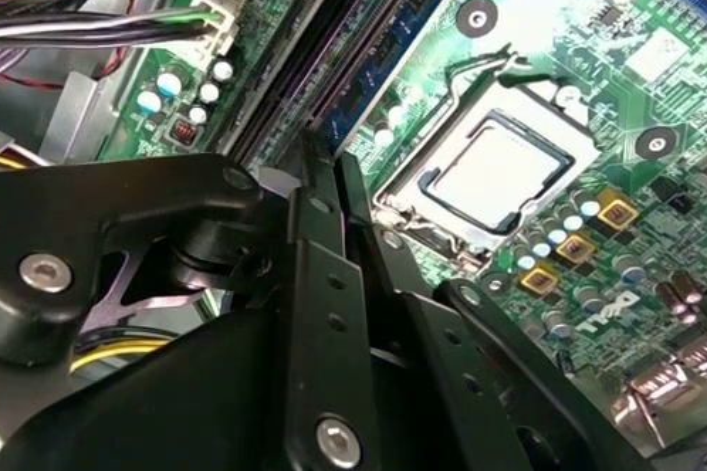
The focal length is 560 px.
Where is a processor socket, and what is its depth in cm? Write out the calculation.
Location: (508, 149)
Edges: (437, 227), (554, 100)
Span in pixels = sqrt((554 - 437)^2 + (227 - 100)^2) = 173 px
Physical span ≈ 5.7 cm
Distance from the camera = focal length * physical span / span in pixels = 560 * 5.7 / 173 = 18.5 cm
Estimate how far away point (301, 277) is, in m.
0.094
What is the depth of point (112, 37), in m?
0.132
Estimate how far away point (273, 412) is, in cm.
7.0
